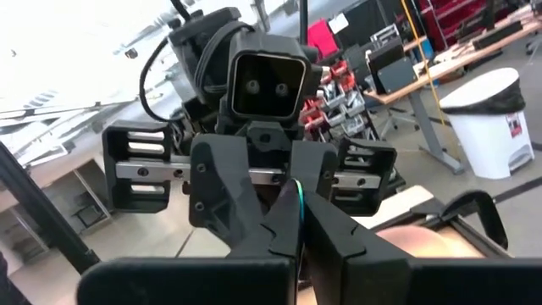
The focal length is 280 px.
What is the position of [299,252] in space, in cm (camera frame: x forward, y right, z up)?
(6.7, 0.7, -2.4)

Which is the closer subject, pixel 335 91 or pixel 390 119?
pixel 335 91

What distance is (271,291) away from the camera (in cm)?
3.6

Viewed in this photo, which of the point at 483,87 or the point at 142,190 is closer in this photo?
the point at 142,190

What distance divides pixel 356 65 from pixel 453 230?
1941 mm

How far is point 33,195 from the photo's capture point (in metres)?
0.553

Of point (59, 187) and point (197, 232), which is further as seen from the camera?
point (59, 187)

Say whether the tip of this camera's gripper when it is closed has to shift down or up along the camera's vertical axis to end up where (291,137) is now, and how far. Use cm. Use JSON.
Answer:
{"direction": "up", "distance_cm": 3.0}

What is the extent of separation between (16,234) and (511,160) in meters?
5.850

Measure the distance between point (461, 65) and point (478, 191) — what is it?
169.7cm

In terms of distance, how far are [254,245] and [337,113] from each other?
2119mm

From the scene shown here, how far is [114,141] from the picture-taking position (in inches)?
6.16

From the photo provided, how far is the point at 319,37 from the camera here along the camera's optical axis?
6.615ft

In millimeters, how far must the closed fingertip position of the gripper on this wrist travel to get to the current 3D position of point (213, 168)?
61

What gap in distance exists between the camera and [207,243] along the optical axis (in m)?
3.157

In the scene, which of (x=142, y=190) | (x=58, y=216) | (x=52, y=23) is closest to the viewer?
(x=142, y=190)

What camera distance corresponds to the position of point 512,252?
1315mm

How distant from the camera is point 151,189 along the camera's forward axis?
0.586ft

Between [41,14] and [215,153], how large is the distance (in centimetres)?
397.2

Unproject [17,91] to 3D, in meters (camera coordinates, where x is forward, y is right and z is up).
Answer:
(3.496, -3.284, 0.807)

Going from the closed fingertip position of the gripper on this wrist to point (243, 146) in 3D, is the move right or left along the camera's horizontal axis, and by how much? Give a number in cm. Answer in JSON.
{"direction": "left", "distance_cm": 2.7}

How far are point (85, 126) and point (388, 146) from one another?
5334mm

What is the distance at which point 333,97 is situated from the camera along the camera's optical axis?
2.040 meters

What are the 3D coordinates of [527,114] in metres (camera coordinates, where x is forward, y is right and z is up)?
(2.263, 2.123, 0.332)

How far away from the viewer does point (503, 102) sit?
5.196ft

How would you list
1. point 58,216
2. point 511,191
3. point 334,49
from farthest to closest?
1. point 334,49
2. point 511,191
3. point 58,216

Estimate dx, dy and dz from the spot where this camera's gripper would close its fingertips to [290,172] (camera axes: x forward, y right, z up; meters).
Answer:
(0.047, -0.001, 0.008)
